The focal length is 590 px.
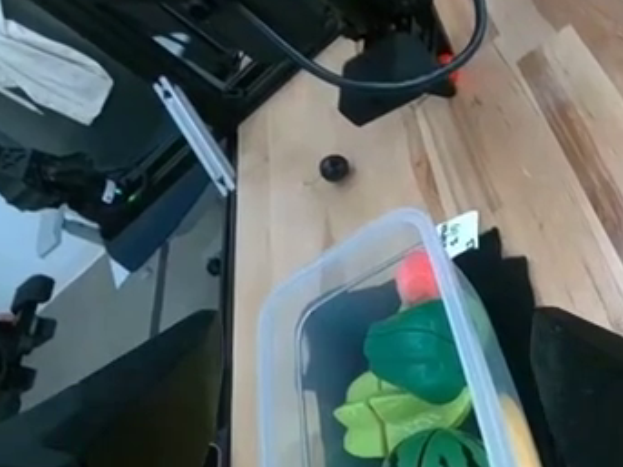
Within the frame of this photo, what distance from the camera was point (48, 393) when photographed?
2921 millimetres

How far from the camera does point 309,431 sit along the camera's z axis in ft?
1.058

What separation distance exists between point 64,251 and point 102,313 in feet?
1.763

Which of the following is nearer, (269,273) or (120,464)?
(120,464)

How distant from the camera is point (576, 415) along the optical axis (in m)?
0.089

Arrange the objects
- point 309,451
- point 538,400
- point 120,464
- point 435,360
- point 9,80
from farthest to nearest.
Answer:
1. point 9,80
2. point 309,451
3. point 538,400
4. point 435,360
5. point 120,464

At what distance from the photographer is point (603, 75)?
1.173ft

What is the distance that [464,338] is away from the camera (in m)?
0.245

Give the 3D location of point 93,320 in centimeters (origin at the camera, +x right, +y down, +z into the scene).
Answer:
(-106.4, 42.7, 292.3)

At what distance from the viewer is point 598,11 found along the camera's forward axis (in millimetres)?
385

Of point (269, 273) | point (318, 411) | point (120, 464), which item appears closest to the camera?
point (120, 464)

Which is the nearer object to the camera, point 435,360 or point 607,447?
point 607,447

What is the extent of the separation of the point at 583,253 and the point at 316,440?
0.178 metres

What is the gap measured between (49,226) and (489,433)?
1613mm

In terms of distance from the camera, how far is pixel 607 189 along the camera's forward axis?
0.322m

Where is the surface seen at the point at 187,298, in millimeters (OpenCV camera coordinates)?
(-481, 257, 2334)

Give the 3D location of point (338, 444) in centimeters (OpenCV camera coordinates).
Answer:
(1.5, 11.7, 32.7)

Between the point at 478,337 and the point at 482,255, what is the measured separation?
9.3cm

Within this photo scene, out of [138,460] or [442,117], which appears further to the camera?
[442,117]

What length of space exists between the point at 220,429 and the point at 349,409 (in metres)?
0.184

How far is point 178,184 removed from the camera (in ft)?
2.571

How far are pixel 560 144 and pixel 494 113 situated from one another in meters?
0.066

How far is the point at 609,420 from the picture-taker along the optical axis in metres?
0.080
